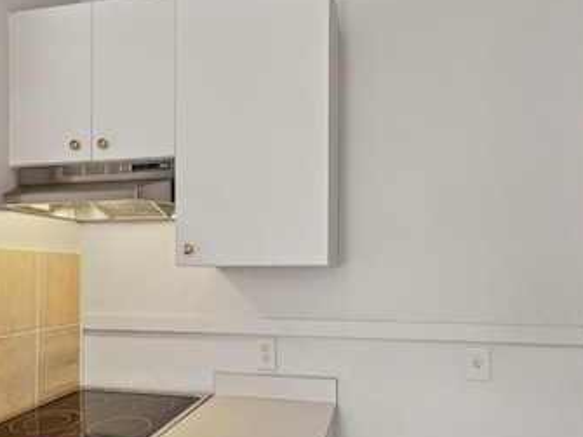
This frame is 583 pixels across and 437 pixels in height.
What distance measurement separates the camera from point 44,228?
189 cm

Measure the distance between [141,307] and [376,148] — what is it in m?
1.08

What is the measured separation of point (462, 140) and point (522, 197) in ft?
0.91

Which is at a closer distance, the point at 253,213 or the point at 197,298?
the point at 253,213

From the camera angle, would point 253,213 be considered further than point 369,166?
No

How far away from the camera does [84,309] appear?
2.05m

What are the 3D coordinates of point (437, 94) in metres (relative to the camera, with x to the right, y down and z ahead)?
(0.50, -0.41, 1.85)

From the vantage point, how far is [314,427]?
1533mm

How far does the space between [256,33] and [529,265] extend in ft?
3.72

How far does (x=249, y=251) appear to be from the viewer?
1545 millimetres

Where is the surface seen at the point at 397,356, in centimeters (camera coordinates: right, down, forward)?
(37, 49, 178)

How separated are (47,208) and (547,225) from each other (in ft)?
5.39

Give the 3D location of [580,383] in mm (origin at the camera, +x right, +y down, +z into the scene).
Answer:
(930, 539, 1654)

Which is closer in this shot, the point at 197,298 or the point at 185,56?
the point at 185,56

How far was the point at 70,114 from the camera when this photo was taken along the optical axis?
5.57 ft

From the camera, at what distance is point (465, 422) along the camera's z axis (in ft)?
5.62

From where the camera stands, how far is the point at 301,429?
4.96 ft

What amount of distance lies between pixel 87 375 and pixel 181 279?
572 millimetres

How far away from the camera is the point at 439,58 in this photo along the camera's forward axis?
6.11 ft

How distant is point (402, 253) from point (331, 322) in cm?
35

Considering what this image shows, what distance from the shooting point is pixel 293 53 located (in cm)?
157
